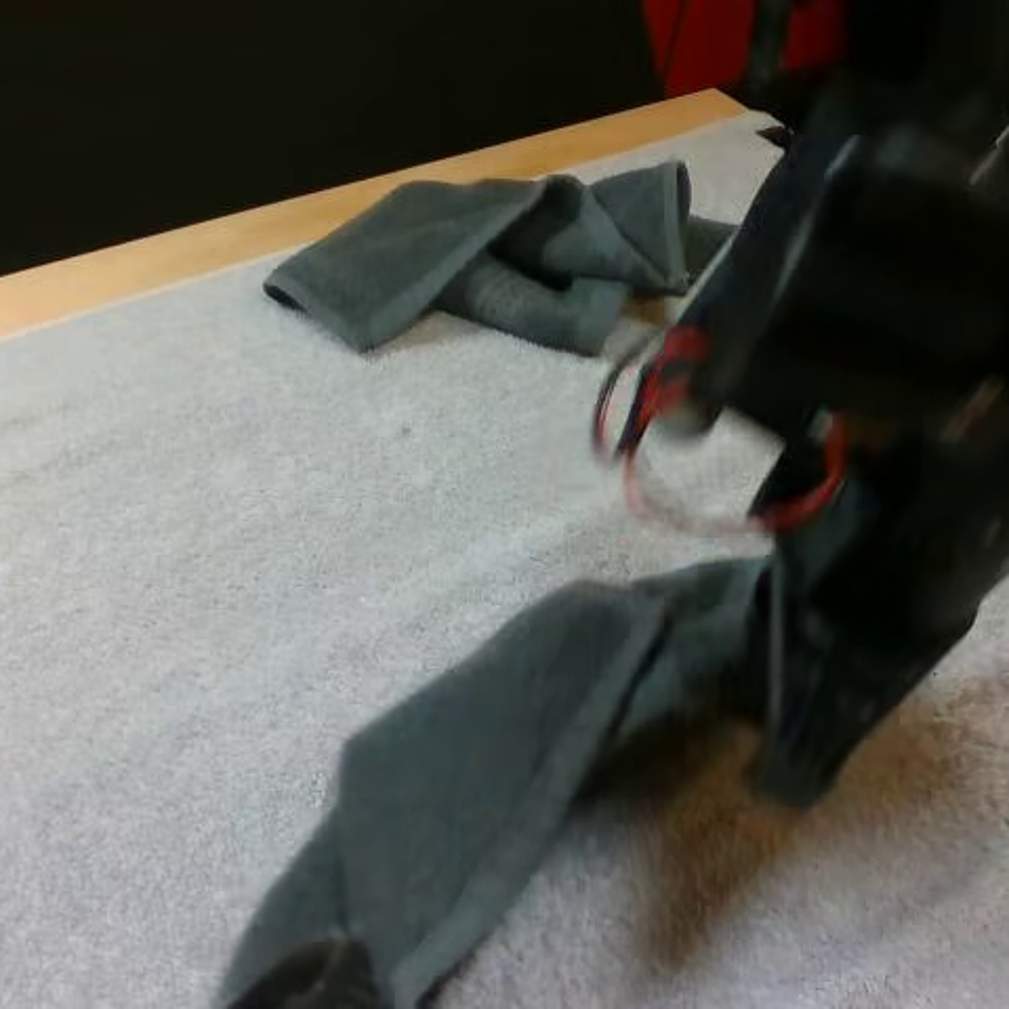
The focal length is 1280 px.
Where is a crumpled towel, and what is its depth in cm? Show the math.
Pixel: (497, 249)
Endpoints: (263, 289), (687, 254)
Size in pixels = sqrt((687 - 263)^2 + (289 - 254)^2) = 425 px
True size ≈ 21.1 cm
Depth = focal length * true size / size in pixels = 1280 * 21.1 / 425 = 63.5 cm
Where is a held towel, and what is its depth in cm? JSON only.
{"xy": [497, 768], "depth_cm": 44.6}
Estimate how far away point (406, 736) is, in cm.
46.5
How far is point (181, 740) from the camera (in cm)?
45.5
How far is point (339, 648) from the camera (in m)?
0.491
